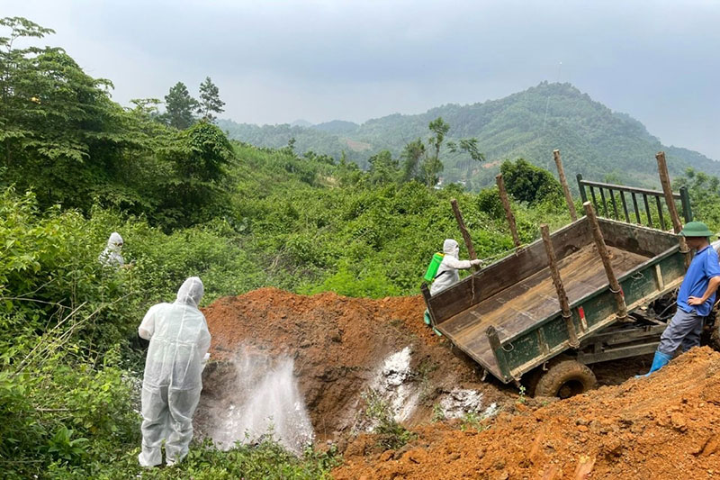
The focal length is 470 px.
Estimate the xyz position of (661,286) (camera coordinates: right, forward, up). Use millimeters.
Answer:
(3359, 5266, -522)

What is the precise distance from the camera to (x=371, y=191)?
18891 millimetres

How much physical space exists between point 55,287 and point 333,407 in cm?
352

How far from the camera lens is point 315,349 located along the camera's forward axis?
6062 millimetres

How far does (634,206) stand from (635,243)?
53 centimetres

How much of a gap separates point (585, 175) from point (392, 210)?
57.3 m

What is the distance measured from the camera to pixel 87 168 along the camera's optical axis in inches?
476

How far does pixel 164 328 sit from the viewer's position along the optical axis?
165 inches

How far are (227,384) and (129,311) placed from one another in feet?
5.71

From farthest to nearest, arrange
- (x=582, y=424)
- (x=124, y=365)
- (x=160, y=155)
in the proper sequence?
1. (x=160, y=155)
2. (x=124, y=365)
3. (x=582, y=424)

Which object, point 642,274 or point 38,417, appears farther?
point 642,274

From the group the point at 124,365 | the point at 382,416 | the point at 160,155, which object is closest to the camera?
the point at 382,416

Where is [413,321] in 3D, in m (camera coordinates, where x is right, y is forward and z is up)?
(0.80, 7.09, -1.22)

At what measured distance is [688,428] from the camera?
2.97 m

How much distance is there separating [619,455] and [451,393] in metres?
2.62

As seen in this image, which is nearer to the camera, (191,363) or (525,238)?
(191,363)

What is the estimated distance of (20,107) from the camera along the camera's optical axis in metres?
11.6

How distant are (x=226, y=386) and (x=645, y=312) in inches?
203

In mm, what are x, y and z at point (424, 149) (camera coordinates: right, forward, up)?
(3980, 29188, 5621)

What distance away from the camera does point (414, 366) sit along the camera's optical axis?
6035 millimetres

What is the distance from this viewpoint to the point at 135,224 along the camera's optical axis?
1055cm

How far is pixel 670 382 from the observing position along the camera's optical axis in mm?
4008

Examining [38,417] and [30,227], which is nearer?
[38,417]
